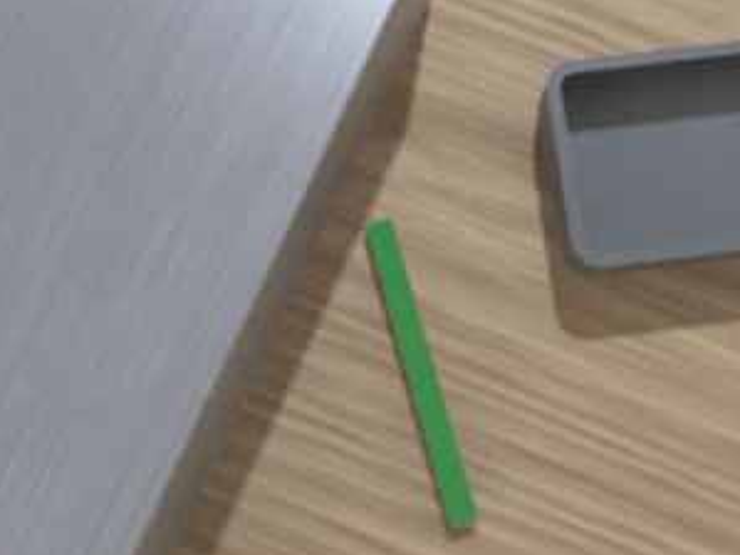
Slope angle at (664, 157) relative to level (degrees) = 0
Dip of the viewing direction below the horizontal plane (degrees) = 82
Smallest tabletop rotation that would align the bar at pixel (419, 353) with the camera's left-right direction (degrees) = 74
